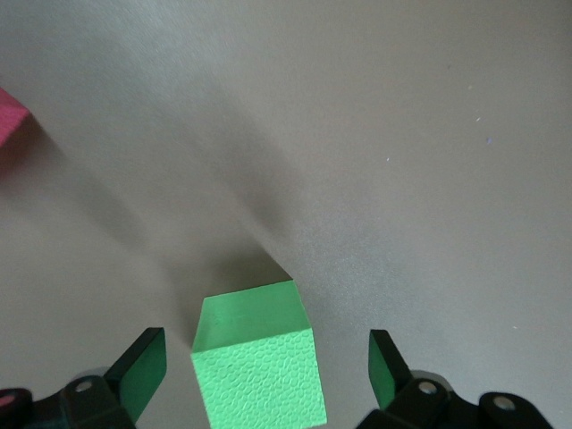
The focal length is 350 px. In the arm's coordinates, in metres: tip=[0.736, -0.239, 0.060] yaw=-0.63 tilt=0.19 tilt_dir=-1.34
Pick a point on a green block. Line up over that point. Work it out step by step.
Green block: at (253, 357)
Going straight down, the gripper lands at: (265, 341)
Gap right in the image: about -0.007 m
Gap up in the image: about -0.006 m
Image right, in the arm's axes = (cos(yaw), sin(yaw)) = (cos(-0.63), sin(-0.63)) = (0.808, -0.589)
Image up, in the arm's axes = (-sin(yaw), cos(yaw)) = (0.589, 0.808)
Move = gap right * image right + gap up * image up = -0.007 * (0.808, -0.589) + (-0.006) * (0.589, 0.808) = (-0.009, -0.001) m
New position = tip + move = (0.736, -0.239) + (-0.009, -0.001) = (0.727, -0.240) m
Distance to move = sqrt((-0.009)^2 + (-0.001)^2) = 0.009 m
Lined up before the move (within 0.02 m)? 0.009 < 0.02, so yes
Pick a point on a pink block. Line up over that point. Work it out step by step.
Pink block: at (12, 112)
Going straight down, the gripper lands at: (265, 341)
Gap right in the image: about -0.124 m
Gap up in the image: about 0.115 m
Image right, in the arm's axes = (cos(yaw), sin(yaw)) = (cos(-0.63), sin(-0.63)) = (0.808, -0.589)
Image up, in the arm's axes = (-sin(yaw), cos(yaw)) = (0.589, 0.808)
Move = gap right * image right + gap up * image up = -0.124 * (0.808, -0.589) + 0.115 * (0.589, 0.808) = (-0.032, 0.166) m
New position = tip + move = (0.736, -0.239) + (-0.032, 0.166) = (0.704, -0.073) m
Distance to move = sqrt((-0.032)^2 + 0.166^2) = 0.169 m
Lined up before the move (within 0.02 m)? 0.169 >= 0.02, so no
